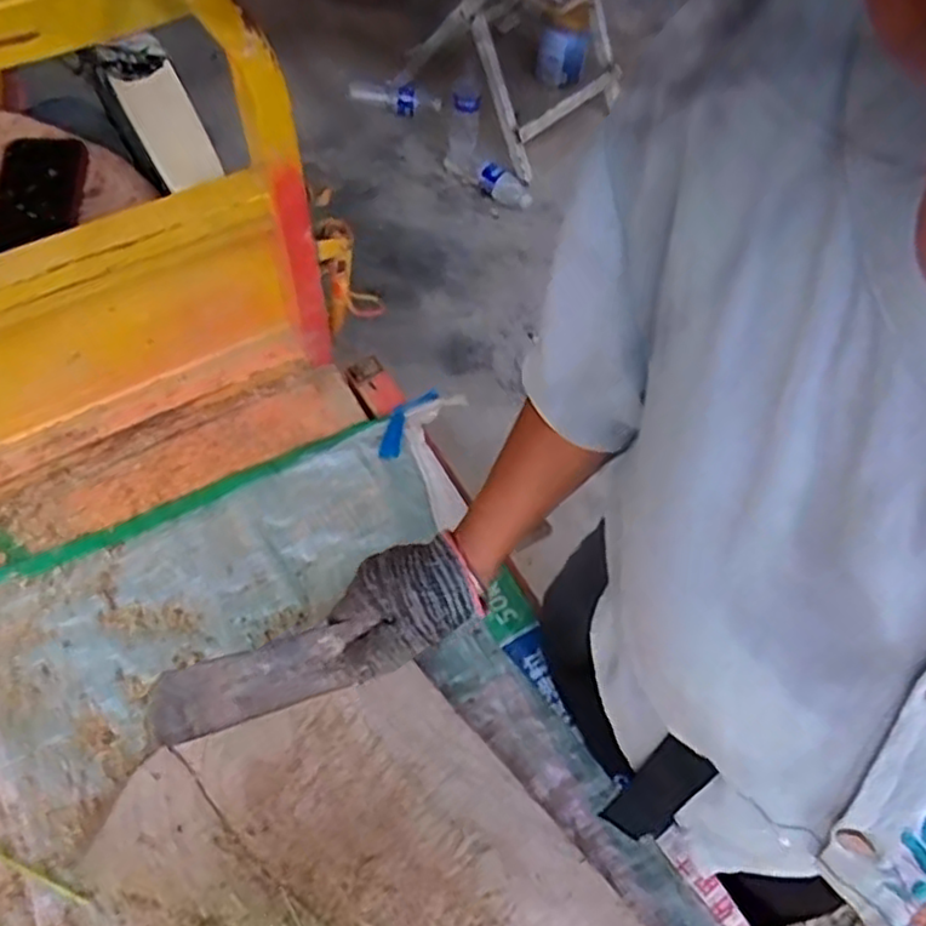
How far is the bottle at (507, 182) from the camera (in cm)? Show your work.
Opposite edges: (479, 168), (528, 206)
Real span ~ 13.8 cm
Apparent span = sqrt((528 - 479)**2 + (206 - 168)**2) = 62 px
Focal length ~ 790 px
Distance from the camera = focal length * real span / apparent span = 790 * 13.8 / 62 = 175.8 cm
